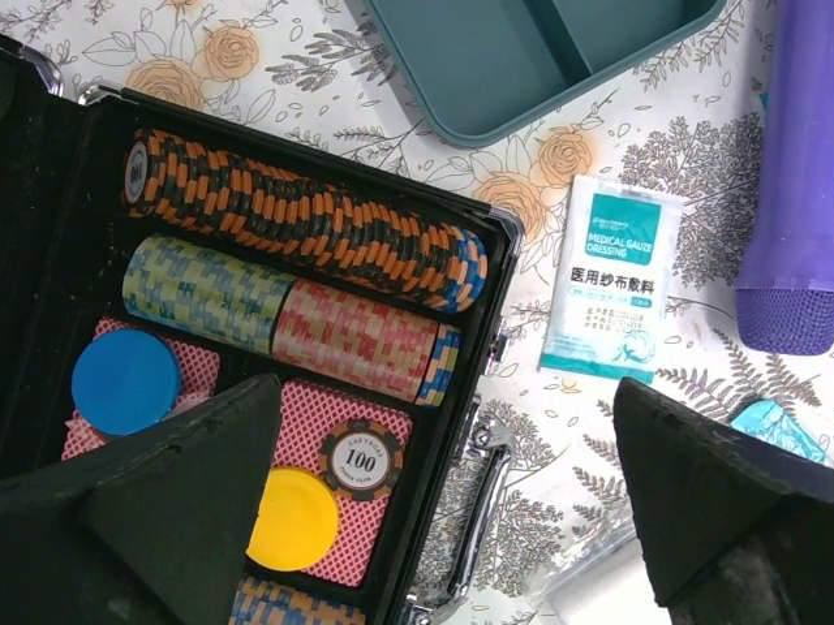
**A bar sliding in from the right side of the image would reach which one last, the purple plastic torch-shaped cylinder @ column 794, row 289 or the gauze sachet @ column 606, row 335?**
the gauze sachet

**Would the gauze sachet @ column 606, row 335 appear on the left or right if this photo were shown unmirrored?**
right

